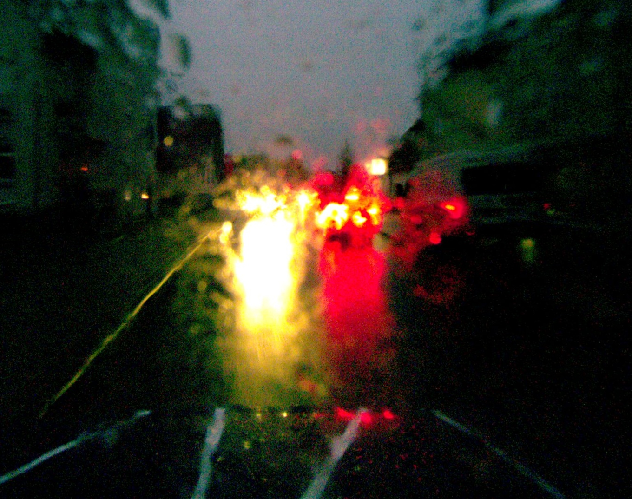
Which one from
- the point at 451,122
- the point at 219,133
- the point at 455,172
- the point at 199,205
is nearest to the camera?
the point at 455,172

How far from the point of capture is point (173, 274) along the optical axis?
8604mm

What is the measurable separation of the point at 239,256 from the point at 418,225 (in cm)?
654

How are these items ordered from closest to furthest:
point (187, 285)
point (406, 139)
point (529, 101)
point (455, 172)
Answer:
point (187, 285)
point (455, 172)
point (529, 101)
point (406, 139)

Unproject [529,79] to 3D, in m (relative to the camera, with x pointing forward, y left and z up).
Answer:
(16.48, -7.46, 6.12)

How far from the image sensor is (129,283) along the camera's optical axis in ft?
24.3

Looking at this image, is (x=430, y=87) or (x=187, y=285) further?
(x=430, y=87)

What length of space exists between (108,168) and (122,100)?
3286 millimetres

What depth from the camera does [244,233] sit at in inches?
661

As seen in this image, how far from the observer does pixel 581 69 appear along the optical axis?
1382cm

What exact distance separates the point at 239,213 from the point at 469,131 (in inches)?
656

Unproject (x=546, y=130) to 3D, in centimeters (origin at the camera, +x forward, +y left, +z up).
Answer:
(1558, -742, 400)

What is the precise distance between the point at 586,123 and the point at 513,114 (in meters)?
3.80

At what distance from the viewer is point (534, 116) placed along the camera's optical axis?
16163mm

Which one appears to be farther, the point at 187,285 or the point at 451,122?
the point at 451,122

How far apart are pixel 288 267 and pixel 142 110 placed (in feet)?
53.4

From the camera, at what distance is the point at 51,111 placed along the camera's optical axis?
48.1ft

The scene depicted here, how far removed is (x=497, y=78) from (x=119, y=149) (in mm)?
16361

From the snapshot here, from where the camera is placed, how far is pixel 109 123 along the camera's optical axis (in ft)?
56.4

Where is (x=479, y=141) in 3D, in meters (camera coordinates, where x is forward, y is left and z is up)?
(20.63, -7.19, 4.92)

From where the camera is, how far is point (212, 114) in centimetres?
3245

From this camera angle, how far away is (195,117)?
33522 mm

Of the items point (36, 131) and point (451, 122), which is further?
point (451, 122)
